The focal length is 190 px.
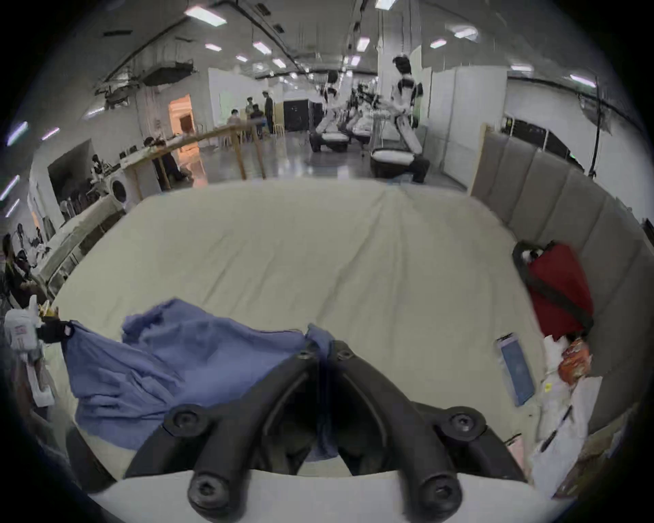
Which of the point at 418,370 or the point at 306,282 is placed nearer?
the point at 418,370

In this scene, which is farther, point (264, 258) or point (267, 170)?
point (267, 170)

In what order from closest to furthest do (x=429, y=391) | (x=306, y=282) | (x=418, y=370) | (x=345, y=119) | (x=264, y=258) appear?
(x=429, y=391) → (x=418, y=370) → (x=306, y=282) → (x=264, y=258) → (x=345, y=119)

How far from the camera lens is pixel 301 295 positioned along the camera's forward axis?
34.6 cm

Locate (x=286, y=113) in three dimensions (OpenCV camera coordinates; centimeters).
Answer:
(-153.9, -560.0, 580.3)

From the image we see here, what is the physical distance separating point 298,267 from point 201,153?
24.160 ft

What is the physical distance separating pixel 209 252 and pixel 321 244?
29.3 centimetres

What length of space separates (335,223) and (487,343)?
46.1 cm

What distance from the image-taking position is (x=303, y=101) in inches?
220.50

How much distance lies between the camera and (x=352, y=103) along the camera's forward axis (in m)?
2.623

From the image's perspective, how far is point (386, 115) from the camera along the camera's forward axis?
8.755 feet

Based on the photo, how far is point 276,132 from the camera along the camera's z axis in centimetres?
556.3

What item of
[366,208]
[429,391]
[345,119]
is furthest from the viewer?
[345,119]

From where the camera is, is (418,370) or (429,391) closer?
(429,391)

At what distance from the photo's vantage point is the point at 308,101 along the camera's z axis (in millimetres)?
5576

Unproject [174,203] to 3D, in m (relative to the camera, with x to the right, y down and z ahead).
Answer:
(-0.747, -0.284, 0.731)

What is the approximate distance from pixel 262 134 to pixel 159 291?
6798 millimetres

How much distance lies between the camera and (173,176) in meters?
2.441

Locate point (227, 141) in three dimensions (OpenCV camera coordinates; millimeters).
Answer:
(-3345, -4020, 5125)

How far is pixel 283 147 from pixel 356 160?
2.358 metres

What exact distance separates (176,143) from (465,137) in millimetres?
3392

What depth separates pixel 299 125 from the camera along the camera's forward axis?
6173mm

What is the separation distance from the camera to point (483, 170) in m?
0.637
